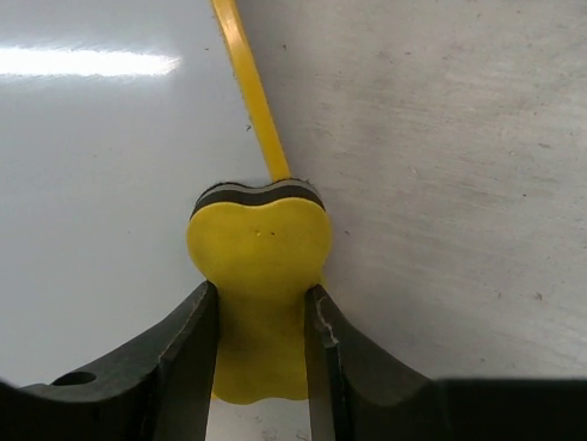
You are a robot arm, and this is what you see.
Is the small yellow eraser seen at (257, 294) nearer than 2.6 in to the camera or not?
No
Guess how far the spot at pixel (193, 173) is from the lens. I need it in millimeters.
185 mm
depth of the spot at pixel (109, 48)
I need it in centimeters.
19.4 cm
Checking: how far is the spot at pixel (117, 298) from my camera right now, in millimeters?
208 mm
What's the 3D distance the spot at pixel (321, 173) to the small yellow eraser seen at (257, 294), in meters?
0.051 m
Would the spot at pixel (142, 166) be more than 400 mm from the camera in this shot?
No
